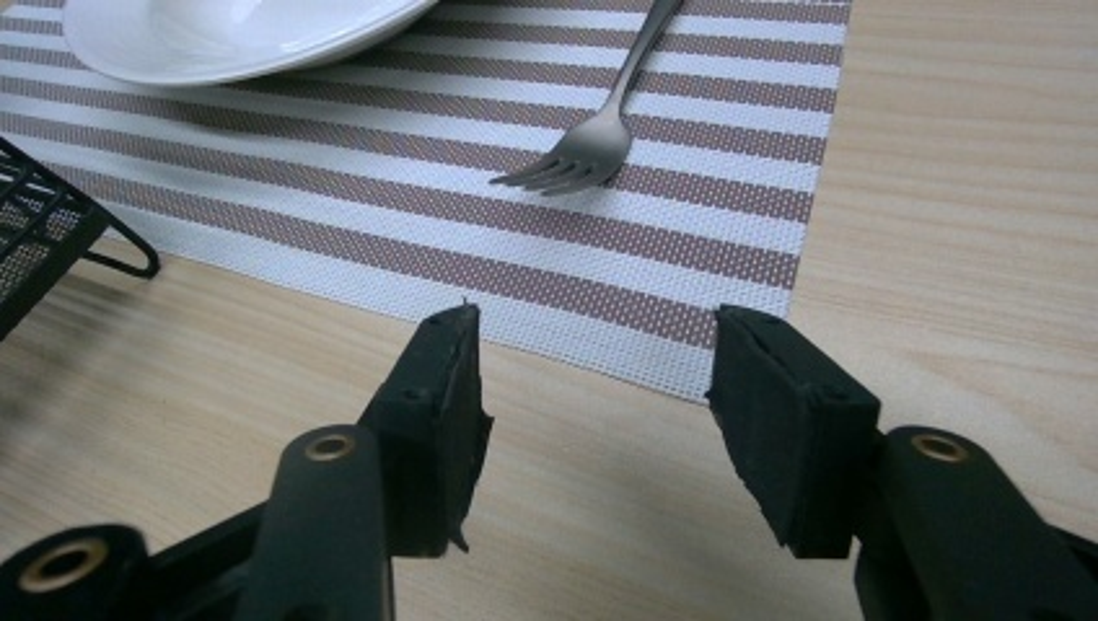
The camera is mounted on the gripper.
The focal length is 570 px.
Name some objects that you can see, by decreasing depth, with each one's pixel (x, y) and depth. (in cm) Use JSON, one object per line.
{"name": "striped placemat", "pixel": [361, 182], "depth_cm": 19.8}
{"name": "silver fork", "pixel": [591, 151], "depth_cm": 18.1}

